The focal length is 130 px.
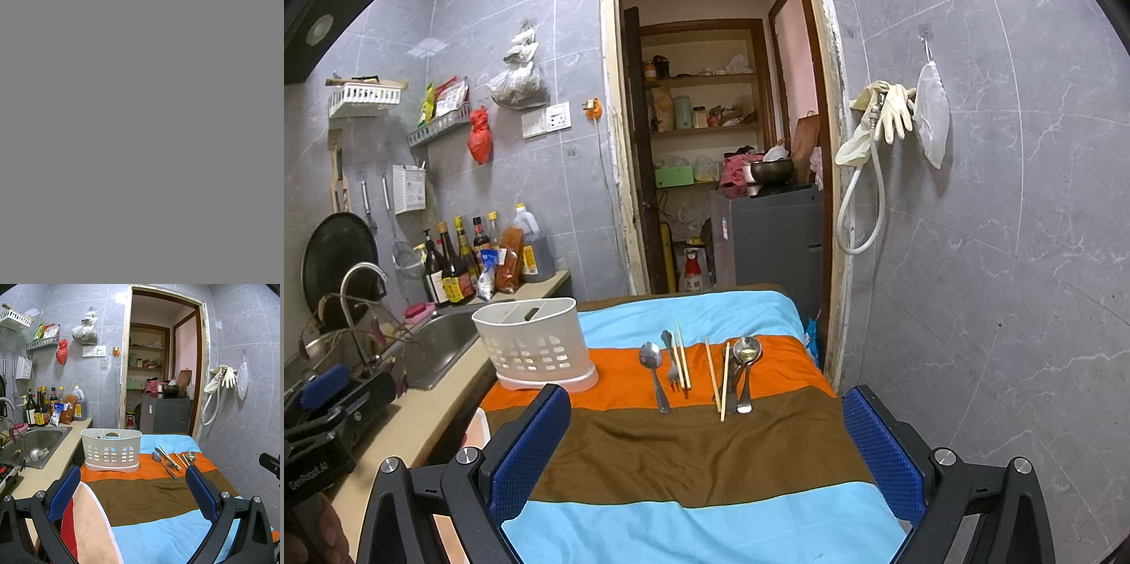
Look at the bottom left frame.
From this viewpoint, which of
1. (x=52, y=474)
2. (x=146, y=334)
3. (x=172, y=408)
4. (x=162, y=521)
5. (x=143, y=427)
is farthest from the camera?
(x=146, y=334)

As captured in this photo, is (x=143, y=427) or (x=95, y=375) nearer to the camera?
(x=95, y=375)

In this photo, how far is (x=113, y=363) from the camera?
874mm

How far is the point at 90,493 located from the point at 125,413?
2.568 feet

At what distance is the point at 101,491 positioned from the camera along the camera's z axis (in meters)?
0.314

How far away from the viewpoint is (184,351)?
1.604m

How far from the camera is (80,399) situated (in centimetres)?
83.0

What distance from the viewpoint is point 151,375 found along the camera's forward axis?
225.1 centimetres

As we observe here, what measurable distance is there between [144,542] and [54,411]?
949 millimetres

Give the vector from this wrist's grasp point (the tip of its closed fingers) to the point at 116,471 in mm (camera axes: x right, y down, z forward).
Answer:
(-66, 113, 277)

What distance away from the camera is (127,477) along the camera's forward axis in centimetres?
38.3

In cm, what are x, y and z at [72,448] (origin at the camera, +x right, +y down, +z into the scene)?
(-29.1, 10.6, 50.9)

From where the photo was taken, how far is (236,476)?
0.756 m

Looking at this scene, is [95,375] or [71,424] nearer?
[71,424]

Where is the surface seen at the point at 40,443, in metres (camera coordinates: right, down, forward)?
(-0.635, 0.117, 0.669)

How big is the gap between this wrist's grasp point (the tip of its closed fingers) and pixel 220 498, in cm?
9.0

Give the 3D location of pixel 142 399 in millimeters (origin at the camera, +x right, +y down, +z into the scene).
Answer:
(36, -338, 1793)

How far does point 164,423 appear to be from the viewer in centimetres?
148.9

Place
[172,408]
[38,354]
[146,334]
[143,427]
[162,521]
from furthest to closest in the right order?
[146,334] > [143,427] > [172,408] > [38,354] > [162,521]

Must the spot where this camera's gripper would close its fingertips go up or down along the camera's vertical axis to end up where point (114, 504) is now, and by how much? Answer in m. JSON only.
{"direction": "down", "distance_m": 0.158}

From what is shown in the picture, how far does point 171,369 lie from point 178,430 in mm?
1146

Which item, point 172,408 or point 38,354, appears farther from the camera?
point 172,408

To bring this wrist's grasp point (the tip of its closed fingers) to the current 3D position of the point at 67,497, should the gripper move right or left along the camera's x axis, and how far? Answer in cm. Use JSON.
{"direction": "left", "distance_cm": 4.4}

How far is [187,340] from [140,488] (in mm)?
1877

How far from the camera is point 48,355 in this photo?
737 millimetres

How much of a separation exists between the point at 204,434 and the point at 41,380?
1.522 metres

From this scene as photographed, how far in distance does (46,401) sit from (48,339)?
1.518 feet
